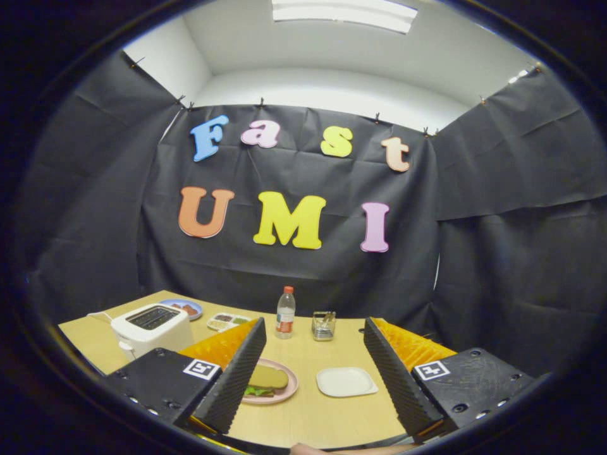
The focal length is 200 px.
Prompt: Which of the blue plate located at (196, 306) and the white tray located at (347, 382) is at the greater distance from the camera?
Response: The blue plate, it's more distant.

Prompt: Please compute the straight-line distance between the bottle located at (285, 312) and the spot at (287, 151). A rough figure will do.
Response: Around 37 inches.

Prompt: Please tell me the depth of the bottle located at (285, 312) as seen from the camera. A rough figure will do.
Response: That's 25 inches.

